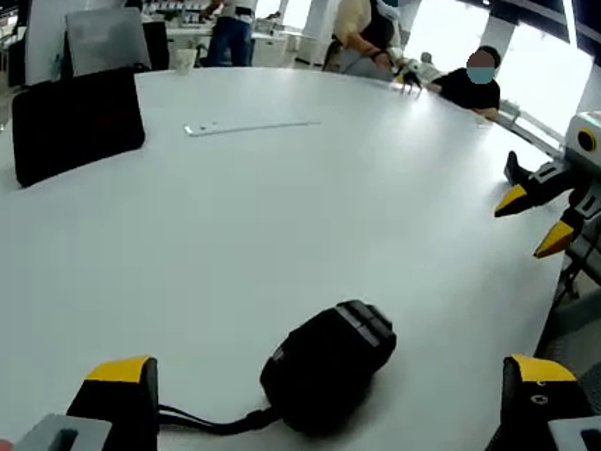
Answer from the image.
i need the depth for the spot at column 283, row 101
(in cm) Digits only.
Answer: 74.4
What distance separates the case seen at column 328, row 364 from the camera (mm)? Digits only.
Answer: 139
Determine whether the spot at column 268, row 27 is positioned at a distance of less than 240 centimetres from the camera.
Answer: No
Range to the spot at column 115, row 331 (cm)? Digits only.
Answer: 19.8
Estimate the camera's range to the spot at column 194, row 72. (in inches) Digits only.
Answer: 35.0
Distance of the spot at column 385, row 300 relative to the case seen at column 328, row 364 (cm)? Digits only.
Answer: 15.8
